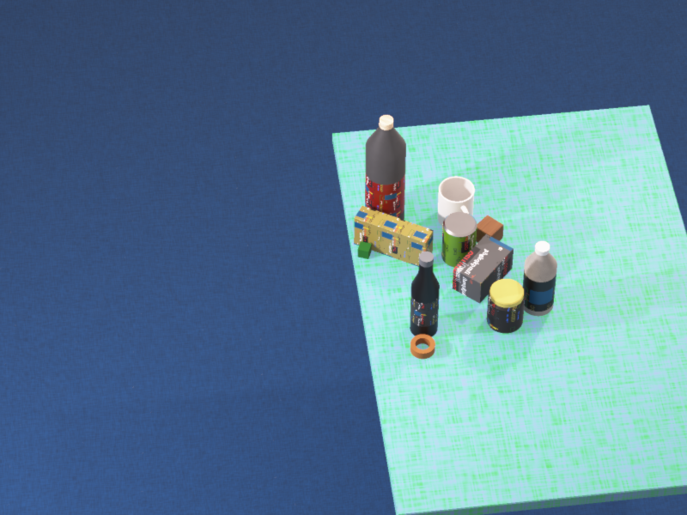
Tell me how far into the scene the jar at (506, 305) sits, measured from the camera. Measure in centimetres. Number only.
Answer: 531
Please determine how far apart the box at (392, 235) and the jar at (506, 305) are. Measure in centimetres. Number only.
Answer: 32
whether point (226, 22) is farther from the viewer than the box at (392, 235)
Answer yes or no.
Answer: Yes
